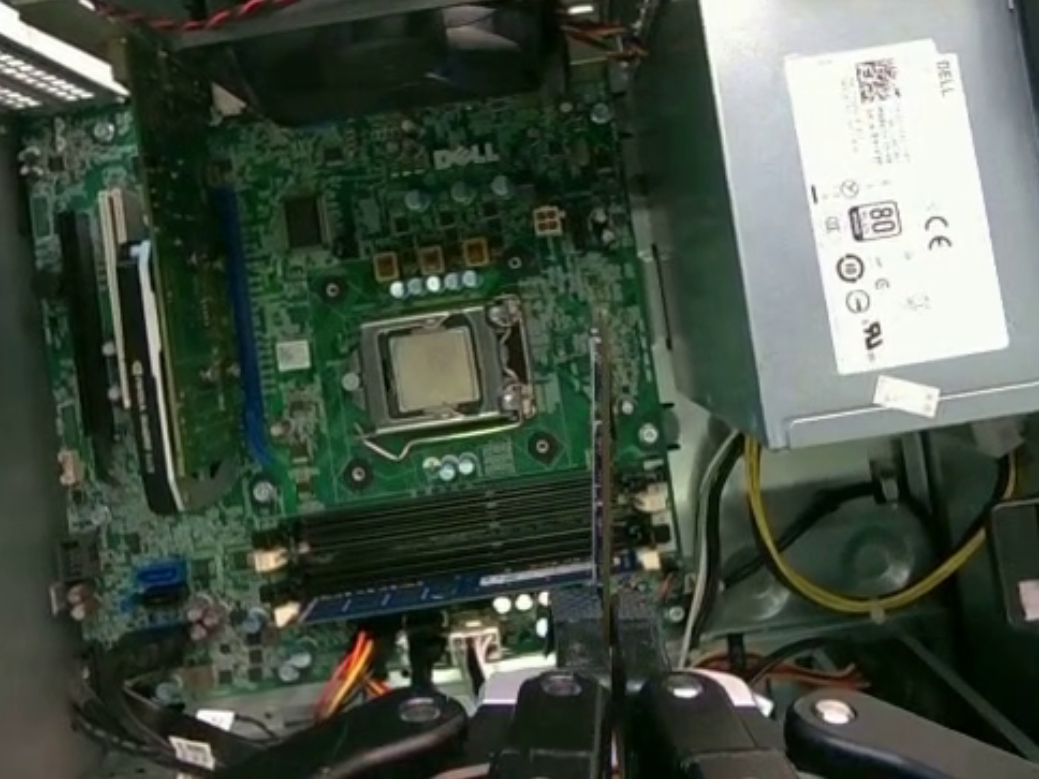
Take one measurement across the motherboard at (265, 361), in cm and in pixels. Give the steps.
Real size ≈ 24.2 cm
Opposite edges: (52, 377), (647, 334)
Apparent size = √((647 - 52)² + (377 - 334)²) = 597 px
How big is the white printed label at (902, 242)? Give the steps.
Real size ≈ 7.8 cm
Opposite edges: (868, 49), (924, 362)
Apparent size = √((924 - 868)² + (362 - 49)²) = 318 px
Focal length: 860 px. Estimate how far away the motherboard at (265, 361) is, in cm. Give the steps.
Distance from the camera = focal length × real size / apparent size = 860 × 24.2 / 597 = 34.9 cm
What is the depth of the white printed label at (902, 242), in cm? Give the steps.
Distance from the camera = focal length × real size / apparent size = 860 × 7.8 / 318 = 21.1 cm
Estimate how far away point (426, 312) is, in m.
0.342
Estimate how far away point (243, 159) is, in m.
0.348
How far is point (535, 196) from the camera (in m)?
0.348
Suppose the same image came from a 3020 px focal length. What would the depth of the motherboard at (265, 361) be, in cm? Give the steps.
Distance from the camera = focal length × real size / apparent size = 3020 × 24.2 / 597 = 122.4 cm
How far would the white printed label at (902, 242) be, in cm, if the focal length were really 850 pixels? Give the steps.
Distance from the camera = focal length × real size / apparent size = 850 × 7.8 / 318 = 20.8 cm
